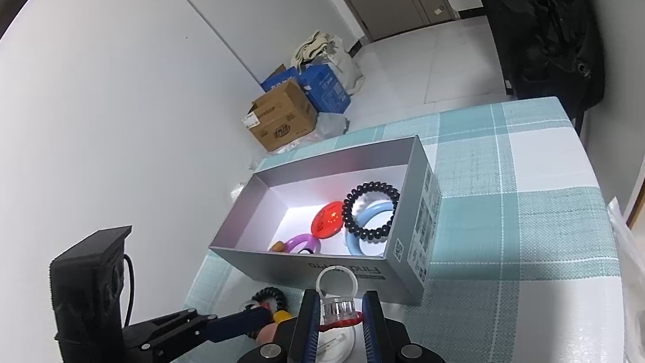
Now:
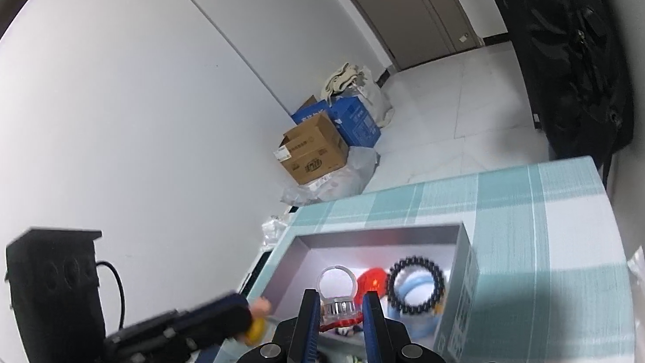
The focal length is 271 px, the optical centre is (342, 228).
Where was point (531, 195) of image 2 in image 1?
[494, 127]
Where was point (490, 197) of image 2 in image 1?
[452, 131]
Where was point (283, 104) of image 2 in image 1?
[253, 73]
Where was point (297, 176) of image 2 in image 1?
[266, 142]
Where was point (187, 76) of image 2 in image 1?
[157, 47]
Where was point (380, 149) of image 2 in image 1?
[349, 115]
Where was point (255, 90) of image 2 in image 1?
[224, 59]
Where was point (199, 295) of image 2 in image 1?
[170, 266]
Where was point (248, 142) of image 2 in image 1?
[217, 110]
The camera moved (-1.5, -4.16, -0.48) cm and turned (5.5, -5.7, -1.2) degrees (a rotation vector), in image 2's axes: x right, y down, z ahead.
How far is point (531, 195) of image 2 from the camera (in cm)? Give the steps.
Match in image 1: (494, 127)
Lens distortion: too large to triangulate
Depth ≈ 22.0 cm
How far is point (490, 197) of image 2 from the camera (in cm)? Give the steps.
Match in image 1: (452, 131)
Lens distortion: too large to triangulate
Depth ≈ 25.4 cm
